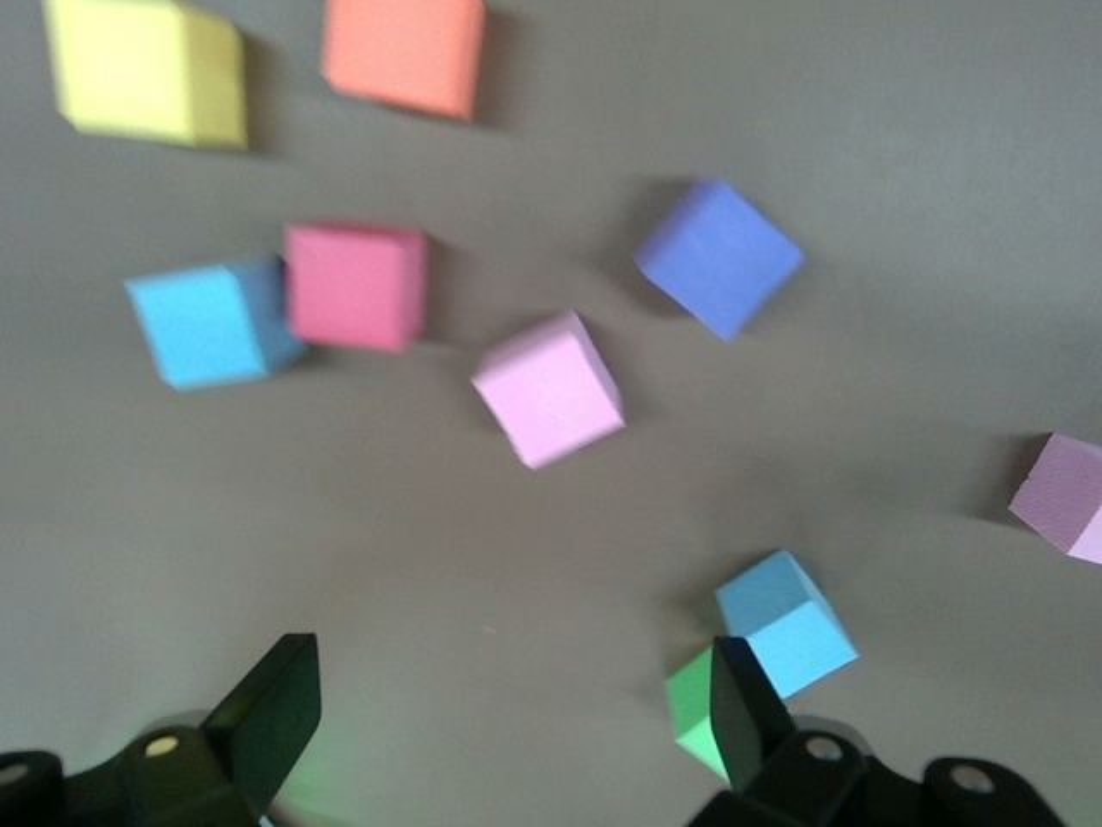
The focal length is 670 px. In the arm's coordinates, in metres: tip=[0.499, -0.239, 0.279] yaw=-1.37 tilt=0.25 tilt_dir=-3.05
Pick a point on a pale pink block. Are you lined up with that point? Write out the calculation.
Pale pink block: at (544, 383)
Spot straight below the gripper: (548, 396)
Error right in the image ≈ -0.002 m
Error up in the image ≈ 0.007 m
Image right, in the arm's axes = (cos(yaw), sin(yaw)) = (cos(-1.37), sin(-1.37)) = (0.199, -0.980)
Image up, in the arm's axes = (-sin(yaw), cos(yaw)) = (0.980, 0.199)
Move = error right * image right + error up * image up = -0.002 * (0.199, -0.980) + 0.007 * (0.980, 0.199) = (0.006, 0.003) m
Target = tip + move = (0.499, -0.239) + (0.006, 0.003) = (0.505, -0.236) m
Distance to move = sqrt(0.006^2 + 0.003^2) = 0.007 m
Lined up (within 0.02 m)? 0.007 < 0.02, so yes
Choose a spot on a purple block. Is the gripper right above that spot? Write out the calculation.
Purple block: at (1058, 500)
Spot straight below the gripper: (548, 396)
Error right in the image ≈ 0.323 m
Error up in the image ≈ -0.079 m
Image right, in the arm's axes = (cos(yaw), sin(yaw)) = (cos(-1.37), sin(-1.37)) = (0.199, -0.980)
Image up, in the arm's axes = (-sin(yaw), cos(yaw)) = (0.980, 0.199)
Move = error right * image right + error up * image up = 0.323 * (0.199, -0.980) + (-0.079) * (0.980, 0.199) = (-0.013, -0.332) m
Target = tip + move = (0.499, -0.239) + (-0.013, -0.332) = (0.486, -0.571) m
Distance to move = sqrt((-0.013)^2 + (-0.332)^2) = 0.332 m
Lined up (within 0.02 m)? 0.332 >= 0.02, so no
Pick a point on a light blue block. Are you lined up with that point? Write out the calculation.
Light blue block: at (775, 607)
Spot straight below the gripper: (548, 396)
Error right in the image ≈ 0.148 m
Error up in the image ≈ -0.154 m
Image right, in the arm's axes = (cos(yaw), sin(yaw)) = (cos(-1.37), sin(-1.37)) = (0.199, -0.980)
Image up, in the arm's axes = (-sin(yaw), cos(yaw)) = (0.980, 0.199)
Move = error right * image right + error up * image up = 0.148 * (0.199, -0.980) + (-0.154) * (0.980, 0.199) = (-0.121, -0.176) m
Target = tip + move = (0.499, -0.239) + (-0.121, -0.176) = (0.378, -0.415) m
Distance to move = sqrt((-0.121)^2 + (-0.176)^2) = 0.214 m
Lined up (within 0.02 m)? 0.214 >= 0.02, so no
